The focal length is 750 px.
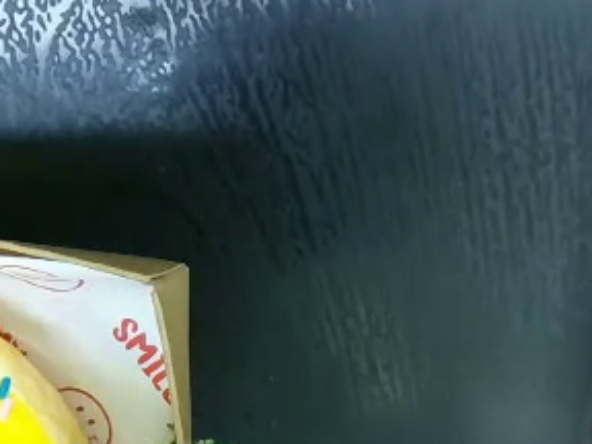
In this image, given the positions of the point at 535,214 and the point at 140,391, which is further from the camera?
the point at 535,214

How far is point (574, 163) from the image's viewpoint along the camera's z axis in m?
0.187

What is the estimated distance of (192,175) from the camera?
0.592 feet

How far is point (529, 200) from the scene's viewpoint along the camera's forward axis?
19.0 cm

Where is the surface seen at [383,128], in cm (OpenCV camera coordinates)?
(2.2, -2.3, 18.1)

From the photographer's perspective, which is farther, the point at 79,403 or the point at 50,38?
the point at 50,38

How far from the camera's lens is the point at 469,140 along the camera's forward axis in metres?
0.183

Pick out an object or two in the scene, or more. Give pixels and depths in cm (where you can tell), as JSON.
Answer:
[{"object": "paper-lined box", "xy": [136, 284]}, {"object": "black table tray", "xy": [401, 151], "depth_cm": 18.3}]

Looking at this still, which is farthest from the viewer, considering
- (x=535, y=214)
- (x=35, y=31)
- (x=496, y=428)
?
(x=496, y=428)

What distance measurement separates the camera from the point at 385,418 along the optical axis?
211mm

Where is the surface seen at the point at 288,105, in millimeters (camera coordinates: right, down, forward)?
(-1, -28, 177)

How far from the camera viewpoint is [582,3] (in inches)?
6.80

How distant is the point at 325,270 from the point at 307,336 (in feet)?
0.065

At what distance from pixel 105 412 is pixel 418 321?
93 mm

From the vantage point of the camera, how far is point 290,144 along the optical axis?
18.0 cm

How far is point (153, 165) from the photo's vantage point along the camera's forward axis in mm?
179

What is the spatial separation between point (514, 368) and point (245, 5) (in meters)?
0.125

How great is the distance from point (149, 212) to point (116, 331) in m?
0.052
